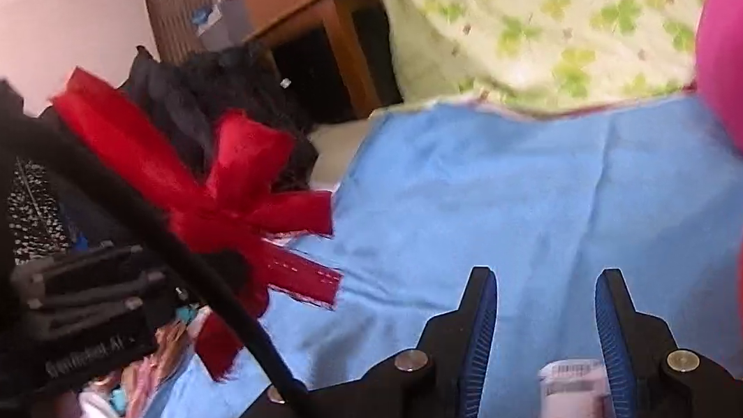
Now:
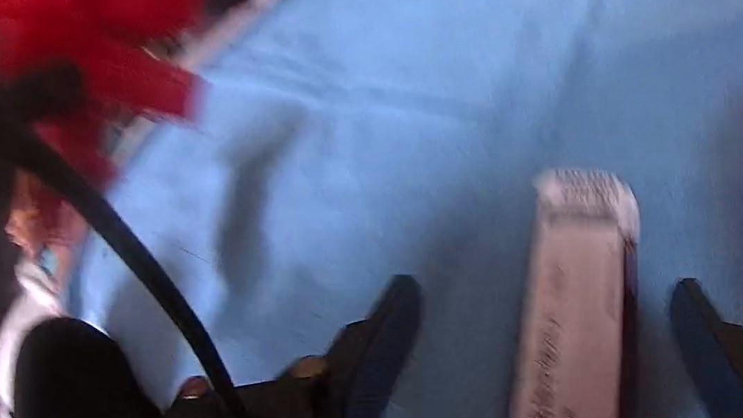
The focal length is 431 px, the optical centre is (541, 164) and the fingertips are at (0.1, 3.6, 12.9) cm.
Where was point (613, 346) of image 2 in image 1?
out of view
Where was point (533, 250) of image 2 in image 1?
[540, 414]
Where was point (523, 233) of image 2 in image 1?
[535, 406]
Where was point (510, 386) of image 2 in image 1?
out of view
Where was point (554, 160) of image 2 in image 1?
[561, 352]
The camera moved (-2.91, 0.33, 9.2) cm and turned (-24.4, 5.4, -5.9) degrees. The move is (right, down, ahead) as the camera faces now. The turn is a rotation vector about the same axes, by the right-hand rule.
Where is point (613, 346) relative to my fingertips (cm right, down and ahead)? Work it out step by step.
Match in image 1: out of view, so can't triangulate
Depth ~ 12.8 cm
Right of the camera ~ 2.3 cm
Down from the camera ~ 5.8 cm
From the fingertips = (right, down, depth) - fingertips = (2.3, 5.8, 12.8) - (0.1, 3.6, 12.9) = (2.2, 2.2, -0.1) cm
Would closing now pinch that exact spot? no
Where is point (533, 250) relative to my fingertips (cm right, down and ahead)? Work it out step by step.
Match in image 1: (540, 414)
Lens distortion: too large to triangulate
Depth ~ 19.7 cm
Right of the camera = (x - centre x) * depth / focal length = (533 - 541) * 19.7 / 431 = -0.4 cm
Down from the camera = (y - centre y) * depth / focal length = (250 - 164) * 19.7 / 431 = 3.9 cm
From the fingertips = (right, down, depth) - fingertips = (-0.4, 3.9, 19.7) - (0.1, 3.6, 12.9) = (-0.5, 0.3, 6.8) cm
Would closing now pinch that exact spot? no
